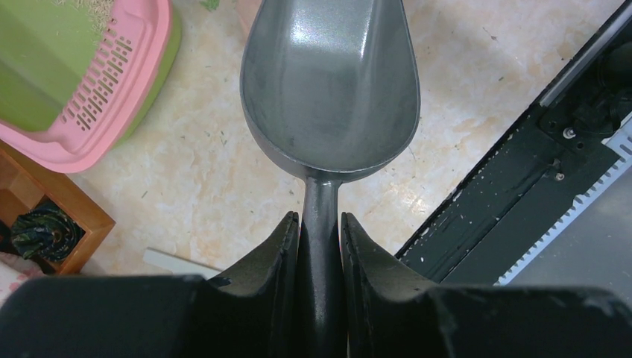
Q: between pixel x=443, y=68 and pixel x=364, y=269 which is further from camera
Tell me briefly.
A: Out of pixel x=443, y=68 and pixel x=364, y=269, the one further from the camera is pixel x=443, y=68.
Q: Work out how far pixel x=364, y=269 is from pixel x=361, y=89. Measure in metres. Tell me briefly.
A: The straight-line distance between pixel x=364, y=269 and pixel x=361, y=89 is 0.108 meters.
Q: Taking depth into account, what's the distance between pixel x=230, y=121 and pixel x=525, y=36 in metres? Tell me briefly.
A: Measured point to point, pixel x=230, y=121 and pixel x=525, y=36 are 0.384 meters apart.
